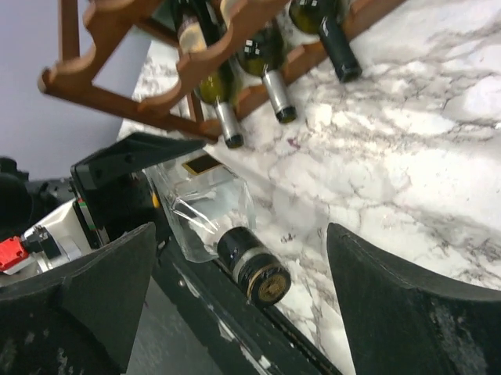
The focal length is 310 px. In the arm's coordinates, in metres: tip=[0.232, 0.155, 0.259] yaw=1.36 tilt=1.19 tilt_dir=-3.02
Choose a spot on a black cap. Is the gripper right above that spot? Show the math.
Black cap: pixel (255, 271)
Where the gripper would land: (393, 240)
Gap right in the image ≈ -0.016 m
Gap up in the image ≈ -0.022 m
Image right, in the arm's axes = (cos(yaw), sin(yaw)) = (cos(1.36), sin(1.36)) = (0.209, 0.978)
Image up, in the arm's axes = (-sin(yaw), cos(yaw)) = (-0.978, 0.209)
Move = gap right * image right + gap up * image up = -0.016 * (0.209, 0.978) + (-0.022) * (-0.978, 0.209) = (0.018, -0.020) m
New position = tip + move = (0.232, 0.155) + (0.018, -0.020) = (0.250, 0.135) m
Distance to move = sqrt(0.018^2 + (-0.020)^2) = 0.027 m
Lined up (within 0.02 m)? 0.027 >= 0.02, so no
